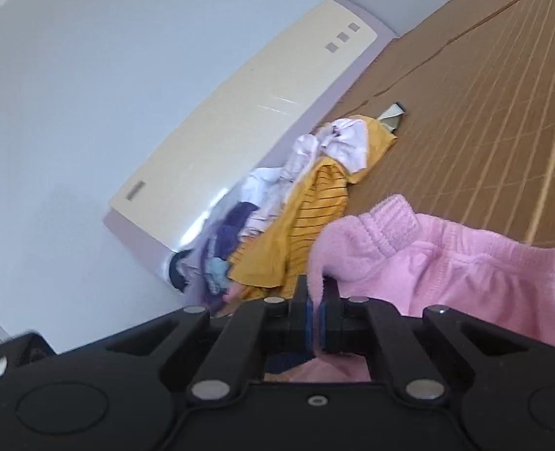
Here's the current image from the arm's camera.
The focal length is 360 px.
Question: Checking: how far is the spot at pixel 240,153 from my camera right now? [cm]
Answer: The spot at pixel 240,153 sits about 163 cm away.

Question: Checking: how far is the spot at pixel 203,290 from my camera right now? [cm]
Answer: The spot at pixel 203,290 sits about 104 cm away.

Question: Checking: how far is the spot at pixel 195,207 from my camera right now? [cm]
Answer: The spot at pixel 195,207 sits about 157 cm away.

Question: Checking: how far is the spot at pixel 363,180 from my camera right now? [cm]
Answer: The spot at pixel 363,180 sits about 60 cm away.

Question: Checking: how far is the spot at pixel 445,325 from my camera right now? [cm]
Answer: The spot at pixel 445,325 sits about 8 cm away.

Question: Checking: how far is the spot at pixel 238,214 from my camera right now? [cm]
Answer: The spot at pixel 238,214 sits about 97 cm away.

